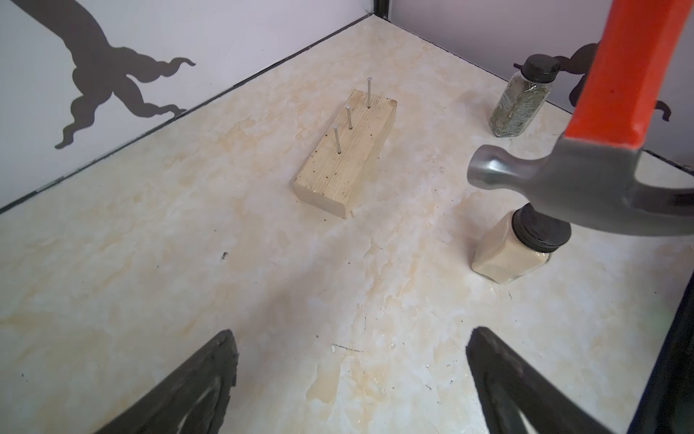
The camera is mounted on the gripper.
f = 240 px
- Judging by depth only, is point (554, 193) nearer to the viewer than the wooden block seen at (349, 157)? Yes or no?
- Yes.
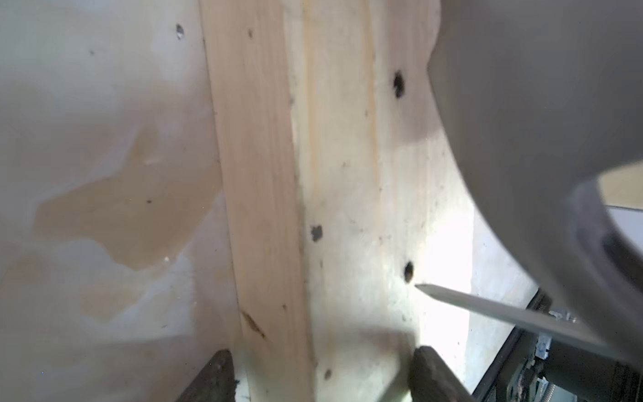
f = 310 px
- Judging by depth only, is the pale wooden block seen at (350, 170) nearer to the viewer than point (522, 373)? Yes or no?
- Yes.
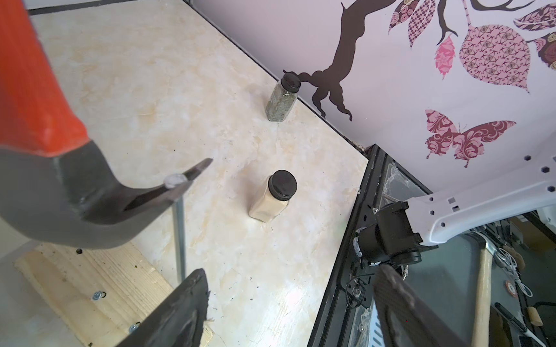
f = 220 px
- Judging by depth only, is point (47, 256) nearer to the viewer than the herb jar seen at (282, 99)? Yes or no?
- Yes.
